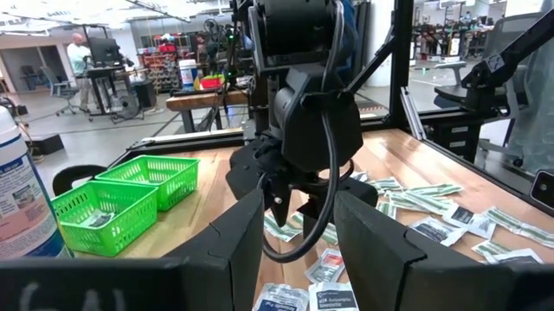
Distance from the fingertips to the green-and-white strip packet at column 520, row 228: 39.1 cm.
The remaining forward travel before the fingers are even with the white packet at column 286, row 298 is 12.7 cm.
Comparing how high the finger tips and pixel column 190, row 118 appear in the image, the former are lower.
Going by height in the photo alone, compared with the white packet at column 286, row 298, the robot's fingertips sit higher.
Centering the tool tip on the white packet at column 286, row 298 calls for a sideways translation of 0.3 cm left.
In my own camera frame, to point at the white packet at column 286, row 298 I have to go down.
